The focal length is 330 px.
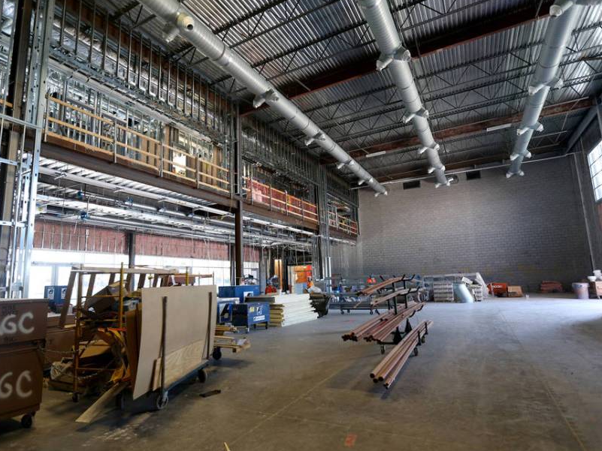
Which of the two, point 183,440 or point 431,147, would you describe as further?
point 431,147

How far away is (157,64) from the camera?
1240 cm

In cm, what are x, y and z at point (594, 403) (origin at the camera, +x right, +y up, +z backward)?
(357, -217, -400)

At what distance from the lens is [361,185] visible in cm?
2638

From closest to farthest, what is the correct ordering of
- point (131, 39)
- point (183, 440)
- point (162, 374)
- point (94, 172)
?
point (183, 440), point (162, 374), point (94, 172), point (131, 39)

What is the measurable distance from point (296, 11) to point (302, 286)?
44.1 feet

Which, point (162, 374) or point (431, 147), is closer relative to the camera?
point (162, 374)

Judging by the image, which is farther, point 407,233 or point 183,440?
point 407,233

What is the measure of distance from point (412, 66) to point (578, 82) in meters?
8.25

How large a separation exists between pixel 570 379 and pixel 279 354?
5.13 metres

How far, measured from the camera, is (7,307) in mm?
3651

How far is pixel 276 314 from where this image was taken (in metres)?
11.9

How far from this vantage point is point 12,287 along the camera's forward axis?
22.7 feet

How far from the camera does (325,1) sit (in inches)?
408

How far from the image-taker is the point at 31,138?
308 inches

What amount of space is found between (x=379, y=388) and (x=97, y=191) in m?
11.9

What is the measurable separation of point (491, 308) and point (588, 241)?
1166 cm

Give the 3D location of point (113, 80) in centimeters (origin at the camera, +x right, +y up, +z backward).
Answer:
(-599, 463, -1047)

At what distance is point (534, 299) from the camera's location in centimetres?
1794

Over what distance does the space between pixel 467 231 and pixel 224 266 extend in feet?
57.7

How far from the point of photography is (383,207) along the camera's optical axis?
26.5 metres

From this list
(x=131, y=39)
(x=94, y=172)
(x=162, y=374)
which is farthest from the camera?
(x=131, y=39)

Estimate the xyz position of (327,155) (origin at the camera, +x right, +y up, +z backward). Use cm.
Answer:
(180, 481, -2271)
